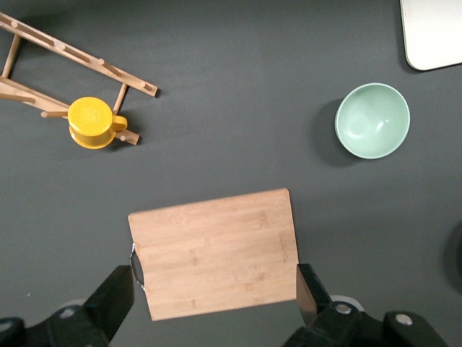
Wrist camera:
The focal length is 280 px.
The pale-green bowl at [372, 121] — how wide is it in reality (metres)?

0.131 meters

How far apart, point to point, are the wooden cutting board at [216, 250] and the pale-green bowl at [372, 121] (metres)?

0.405 meters

